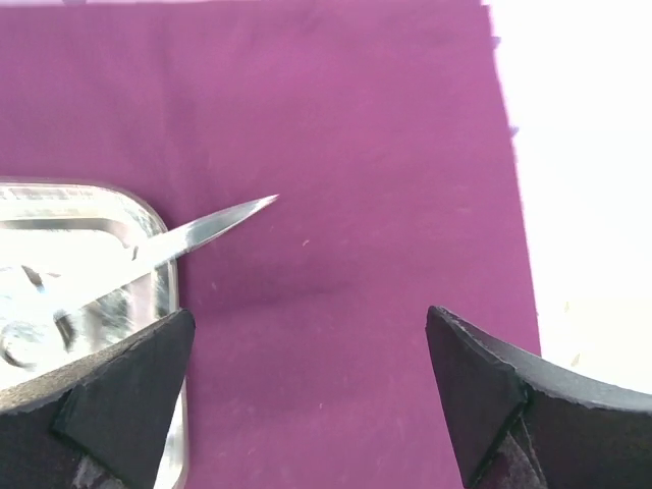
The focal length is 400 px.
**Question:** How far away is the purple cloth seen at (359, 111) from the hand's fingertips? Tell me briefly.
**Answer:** Estimated at 0.126 metres.

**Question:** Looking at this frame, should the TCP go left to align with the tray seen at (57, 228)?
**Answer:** Yep

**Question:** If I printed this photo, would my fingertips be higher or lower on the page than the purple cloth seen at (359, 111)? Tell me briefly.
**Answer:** The fingertips are lower in the photo.

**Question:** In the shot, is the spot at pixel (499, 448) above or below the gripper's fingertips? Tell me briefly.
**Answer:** In the shot, the spot at pixel (499, 448) is below the gripper's fingertips.

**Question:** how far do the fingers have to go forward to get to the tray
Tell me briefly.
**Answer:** About 0.044 metres.

